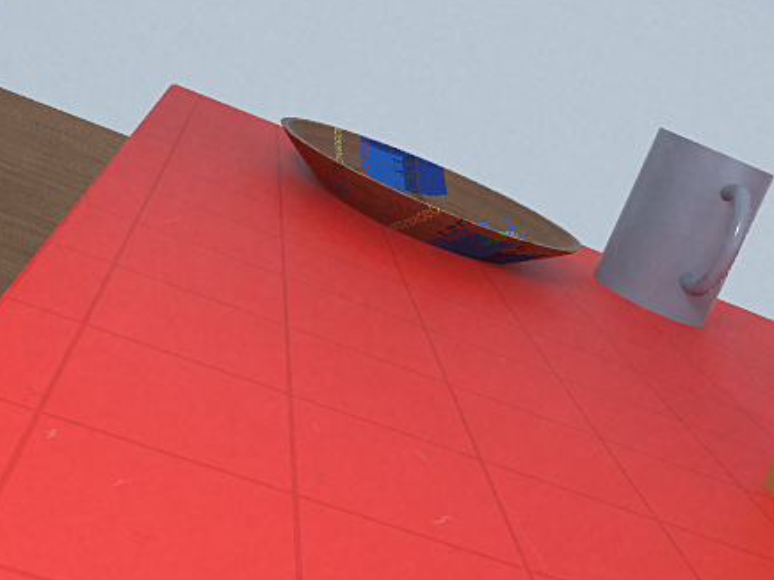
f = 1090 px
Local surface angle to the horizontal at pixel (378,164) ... 34 deg
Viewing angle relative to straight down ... 77 deg
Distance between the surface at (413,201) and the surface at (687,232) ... 20 cm
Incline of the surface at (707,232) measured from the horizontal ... 90 deg
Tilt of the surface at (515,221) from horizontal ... 35 deg
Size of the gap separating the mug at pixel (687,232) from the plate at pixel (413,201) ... 4 cm
